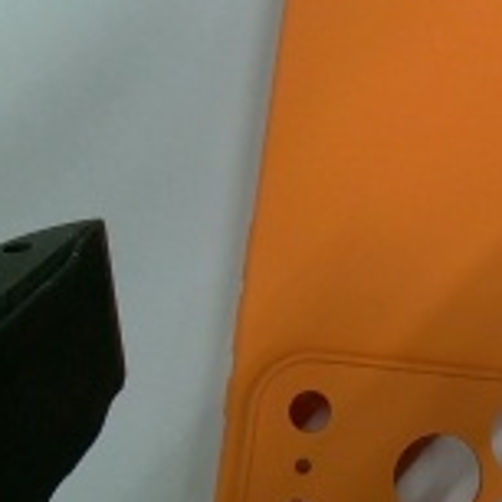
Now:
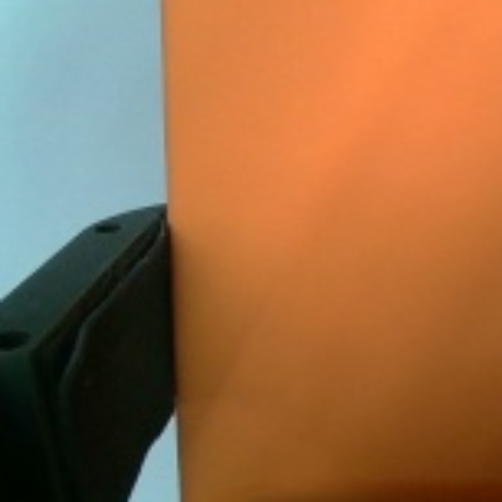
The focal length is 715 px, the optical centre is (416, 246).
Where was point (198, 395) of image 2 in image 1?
moved
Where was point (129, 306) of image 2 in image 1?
on the gripper
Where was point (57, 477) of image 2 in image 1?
on the gripper
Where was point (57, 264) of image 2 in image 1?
on the gripper
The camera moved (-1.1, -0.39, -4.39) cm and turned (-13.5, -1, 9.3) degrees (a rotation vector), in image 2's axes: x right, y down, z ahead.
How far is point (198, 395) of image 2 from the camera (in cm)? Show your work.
Match in image 1: it moved, so can't triangulate
Estimated depth: about 8.4 cm
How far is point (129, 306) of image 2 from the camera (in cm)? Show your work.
Match in image 1: it moves with the camera, so can't triangulate
Estimated depth: about 7.4 cm
